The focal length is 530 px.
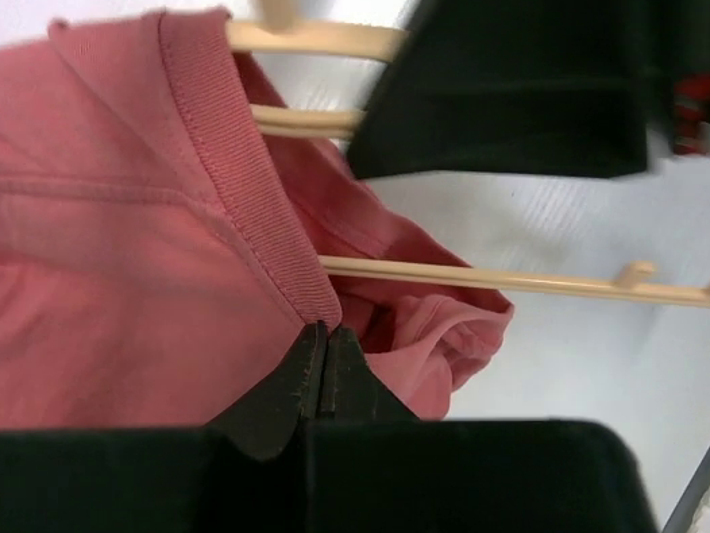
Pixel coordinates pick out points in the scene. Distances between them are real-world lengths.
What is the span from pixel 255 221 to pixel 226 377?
10.0cm

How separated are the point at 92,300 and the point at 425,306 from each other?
149 millimetres

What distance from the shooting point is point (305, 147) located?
221 mm

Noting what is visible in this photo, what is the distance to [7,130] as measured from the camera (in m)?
0.19

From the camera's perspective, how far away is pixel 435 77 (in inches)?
4.97

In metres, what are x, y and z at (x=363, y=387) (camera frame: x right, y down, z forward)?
(0.002, 0.022, 0.096)

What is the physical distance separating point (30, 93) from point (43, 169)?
0.03 meters

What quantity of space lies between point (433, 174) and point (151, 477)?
0.29 metres

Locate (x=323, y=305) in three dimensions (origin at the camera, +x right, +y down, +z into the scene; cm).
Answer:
(-1.0, 1.3, 17.1)

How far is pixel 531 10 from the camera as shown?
0.354 feet

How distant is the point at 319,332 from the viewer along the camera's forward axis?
0.446 feet

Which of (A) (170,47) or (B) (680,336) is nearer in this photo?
(A) (170,47)

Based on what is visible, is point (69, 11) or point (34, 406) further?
point (69, 11)

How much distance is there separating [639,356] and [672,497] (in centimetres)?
10.1

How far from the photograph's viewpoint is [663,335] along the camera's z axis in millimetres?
331

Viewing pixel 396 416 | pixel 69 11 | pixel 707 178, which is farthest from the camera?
pixel 707 178

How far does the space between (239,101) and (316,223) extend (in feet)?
0.32

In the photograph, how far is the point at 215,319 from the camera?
0.736 ft

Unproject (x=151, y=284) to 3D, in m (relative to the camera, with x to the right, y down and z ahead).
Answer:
(-0.085, 0.007, 0.221)

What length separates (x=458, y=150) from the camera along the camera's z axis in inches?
5.50

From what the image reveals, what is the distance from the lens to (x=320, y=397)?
94 millimetres

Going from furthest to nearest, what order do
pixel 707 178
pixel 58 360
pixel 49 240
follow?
pixel 707 178 > pixel 58 360 > pixel 49 240

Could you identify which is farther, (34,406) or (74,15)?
(74,15)
